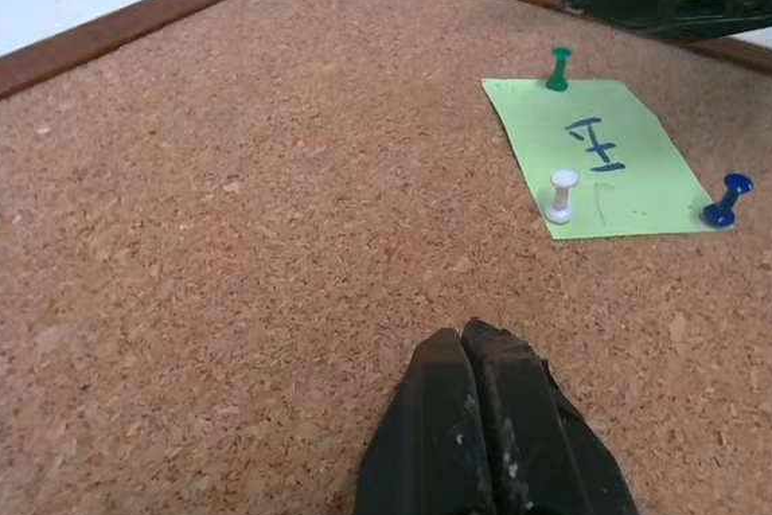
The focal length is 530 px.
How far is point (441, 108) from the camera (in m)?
0.167
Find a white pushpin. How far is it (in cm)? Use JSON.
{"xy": [562, 194], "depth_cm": 13.1}
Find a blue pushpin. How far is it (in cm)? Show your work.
Position in the image: (724, 199)
Opposite edges: (713, 226), (741, 174)
Size in pixels = √((741 − 713)² + (226 − 174)²) = 59 px
True size ≈ 1.5 cm
Distance from the camera = focal length × true size / size in pixels = 530 × 1.5 / 59 = 13.5 cm
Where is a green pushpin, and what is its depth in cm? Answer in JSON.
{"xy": [560, 69], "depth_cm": 17.6}
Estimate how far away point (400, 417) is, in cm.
7.2
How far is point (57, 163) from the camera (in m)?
0.136
